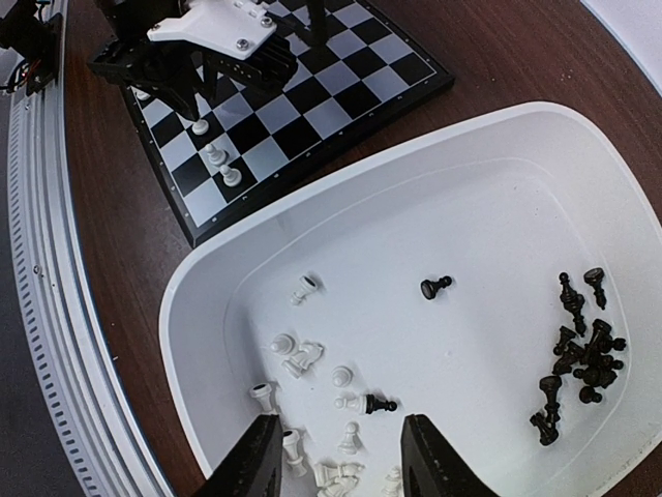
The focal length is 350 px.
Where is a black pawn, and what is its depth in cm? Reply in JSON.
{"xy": [428, 287], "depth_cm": 25.6}
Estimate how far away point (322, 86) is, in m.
0.296
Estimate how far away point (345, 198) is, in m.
0.230
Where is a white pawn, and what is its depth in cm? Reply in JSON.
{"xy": [261, 392], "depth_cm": 24.6}
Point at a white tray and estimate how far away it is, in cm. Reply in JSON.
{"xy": [507, 199], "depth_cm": 27.3}
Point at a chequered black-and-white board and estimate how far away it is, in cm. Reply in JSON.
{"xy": [353, 83], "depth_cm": 29.4}
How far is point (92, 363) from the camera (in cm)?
28.0
